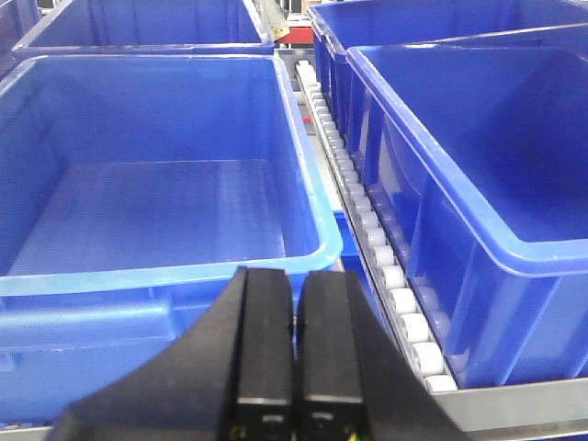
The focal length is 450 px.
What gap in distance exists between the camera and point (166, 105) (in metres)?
0.627

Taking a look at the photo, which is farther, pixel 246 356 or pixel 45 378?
pixel 45 378

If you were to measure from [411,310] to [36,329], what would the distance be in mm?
350

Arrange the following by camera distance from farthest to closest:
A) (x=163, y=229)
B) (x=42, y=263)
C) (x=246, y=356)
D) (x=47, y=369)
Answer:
1. (x=163, y=229)
2. (x=42, y=263)
3. (x=47, y=369)
4. (x=246, y=356)

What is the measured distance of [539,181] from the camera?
676 millimetres

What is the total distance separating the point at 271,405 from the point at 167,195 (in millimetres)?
549

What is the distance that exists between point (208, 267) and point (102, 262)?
0.920 ft

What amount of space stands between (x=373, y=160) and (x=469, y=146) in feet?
0.807

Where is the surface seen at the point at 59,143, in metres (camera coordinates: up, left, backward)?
(0.075, 0.300, -0.614)

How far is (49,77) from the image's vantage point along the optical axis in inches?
22.60

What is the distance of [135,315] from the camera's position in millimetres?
261

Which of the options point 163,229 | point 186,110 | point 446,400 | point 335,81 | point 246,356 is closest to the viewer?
point 246,356

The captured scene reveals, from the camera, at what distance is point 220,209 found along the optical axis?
1.907ft

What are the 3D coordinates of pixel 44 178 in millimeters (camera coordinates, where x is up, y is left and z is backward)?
(26, 296, -569)

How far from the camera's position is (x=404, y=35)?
3.221 feet

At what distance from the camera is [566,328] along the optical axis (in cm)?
34.5

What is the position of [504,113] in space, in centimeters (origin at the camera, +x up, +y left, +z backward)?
(13.8, -35.6, -73.1)

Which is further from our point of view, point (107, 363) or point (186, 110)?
point (186, 110)

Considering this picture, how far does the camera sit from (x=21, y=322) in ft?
0.837

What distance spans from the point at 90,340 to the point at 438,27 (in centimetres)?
96.0

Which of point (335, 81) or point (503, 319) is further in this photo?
point (335, 81)

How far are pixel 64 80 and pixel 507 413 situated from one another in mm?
611

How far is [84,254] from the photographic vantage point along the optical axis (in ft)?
1.661
